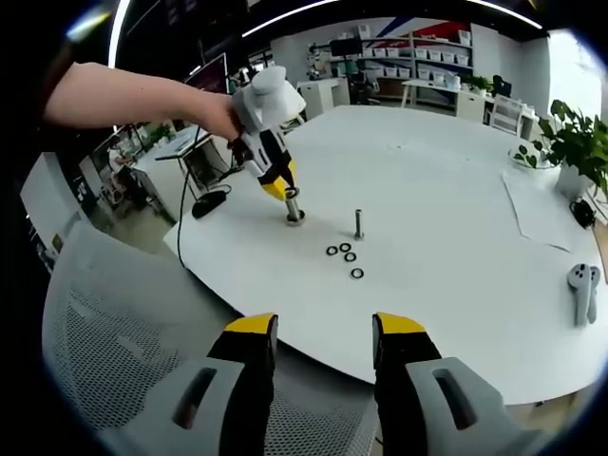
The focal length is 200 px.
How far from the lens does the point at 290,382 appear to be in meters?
0.193

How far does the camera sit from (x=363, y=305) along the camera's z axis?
0.821 ft

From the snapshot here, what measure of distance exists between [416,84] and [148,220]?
4388mm

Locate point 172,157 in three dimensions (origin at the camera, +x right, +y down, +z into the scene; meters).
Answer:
(-0.469, -0.225, 0.501)

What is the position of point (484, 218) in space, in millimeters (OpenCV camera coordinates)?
(343, -17, 301)

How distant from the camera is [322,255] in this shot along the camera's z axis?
324 millimetres

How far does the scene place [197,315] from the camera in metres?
0.281

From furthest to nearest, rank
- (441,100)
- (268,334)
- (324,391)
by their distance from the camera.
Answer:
(441,100) > (324,391) > (268,334)

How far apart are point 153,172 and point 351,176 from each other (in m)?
1.917

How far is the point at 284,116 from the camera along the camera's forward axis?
0.692ft

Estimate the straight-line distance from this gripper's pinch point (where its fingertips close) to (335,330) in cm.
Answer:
13.2

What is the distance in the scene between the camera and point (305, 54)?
12.837 feet

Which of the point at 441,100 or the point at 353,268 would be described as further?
the point at 441,100

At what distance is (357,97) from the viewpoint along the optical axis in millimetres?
4001

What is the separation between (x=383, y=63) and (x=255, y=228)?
617.9 centimetres

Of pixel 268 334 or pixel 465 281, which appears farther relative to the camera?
pixel 465 281

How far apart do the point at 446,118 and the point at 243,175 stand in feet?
3.257

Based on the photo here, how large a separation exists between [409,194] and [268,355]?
15.98 inches

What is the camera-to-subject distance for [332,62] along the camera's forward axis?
368.8 cm

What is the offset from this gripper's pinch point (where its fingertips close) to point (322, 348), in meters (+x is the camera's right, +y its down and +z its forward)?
(-0.003, 0.098, 0.090)

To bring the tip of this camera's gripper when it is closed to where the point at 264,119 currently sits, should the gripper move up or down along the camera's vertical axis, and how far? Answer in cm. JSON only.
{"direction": "up", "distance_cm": 18.4}

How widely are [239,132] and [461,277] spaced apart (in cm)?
38.2

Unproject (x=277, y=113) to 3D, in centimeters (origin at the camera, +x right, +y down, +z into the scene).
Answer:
(-4.5, -13.2, 20.5)

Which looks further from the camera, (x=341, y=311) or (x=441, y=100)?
(x=441, y=100)

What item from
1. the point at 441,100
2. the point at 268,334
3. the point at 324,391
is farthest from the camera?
the point at 441,100

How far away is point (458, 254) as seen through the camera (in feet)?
0.874

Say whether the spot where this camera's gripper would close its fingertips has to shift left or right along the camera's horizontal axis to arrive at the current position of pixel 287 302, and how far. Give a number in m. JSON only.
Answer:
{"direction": "left", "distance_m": 0.053}
